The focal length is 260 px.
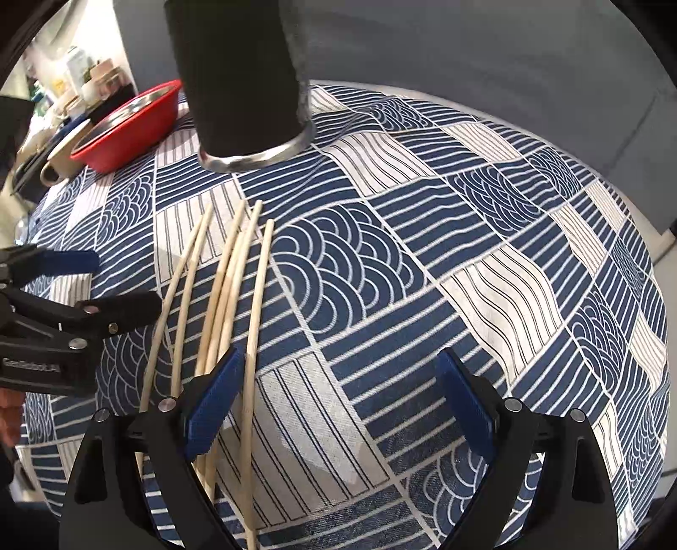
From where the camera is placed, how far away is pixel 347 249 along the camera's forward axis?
15.0 cm

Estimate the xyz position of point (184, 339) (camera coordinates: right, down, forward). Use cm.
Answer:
(-8.2, 3.2, 12.1)

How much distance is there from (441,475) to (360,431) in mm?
46

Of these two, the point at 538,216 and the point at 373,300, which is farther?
the point at 538,216

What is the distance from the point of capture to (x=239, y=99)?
5.59 inches

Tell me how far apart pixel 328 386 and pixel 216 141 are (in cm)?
19.7

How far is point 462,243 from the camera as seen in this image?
0.15 metres

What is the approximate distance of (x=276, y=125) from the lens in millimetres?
173

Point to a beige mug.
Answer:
(64, 157)

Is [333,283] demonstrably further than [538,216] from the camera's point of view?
No

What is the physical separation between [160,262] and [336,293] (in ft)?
0.39

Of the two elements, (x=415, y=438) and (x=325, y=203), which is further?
(x=325, y=203)

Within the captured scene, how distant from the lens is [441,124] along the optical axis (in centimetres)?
23.8

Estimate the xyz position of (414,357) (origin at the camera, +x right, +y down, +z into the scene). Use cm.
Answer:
(3.8, 3.7, 11.9)

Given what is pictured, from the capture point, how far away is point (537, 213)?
174 millimetres

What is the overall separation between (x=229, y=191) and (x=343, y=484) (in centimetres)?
19.9

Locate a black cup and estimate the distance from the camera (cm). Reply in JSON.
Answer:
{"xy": [241, 76], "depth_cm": 12.7}

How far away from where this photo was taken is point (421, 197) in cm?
17.3

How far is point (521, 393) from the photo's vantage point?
0.346 feet
